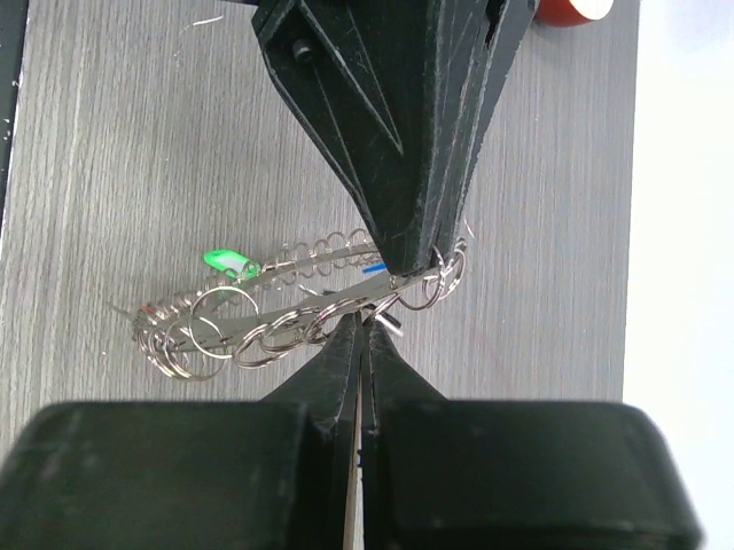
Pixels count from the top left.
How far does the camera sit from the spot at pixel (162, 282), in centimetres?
about 29.9 cm
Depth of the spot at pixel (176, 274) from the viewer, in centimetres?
about 30.4 cm
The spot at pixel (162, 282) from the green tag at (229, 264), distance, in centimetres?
about 4.6 cm
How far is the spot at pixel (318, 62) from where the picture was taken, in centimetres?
about 13.1 cm
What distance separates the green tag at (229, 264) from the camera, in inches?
about 12.6 in
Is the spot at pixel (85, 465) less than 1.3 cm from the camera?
no
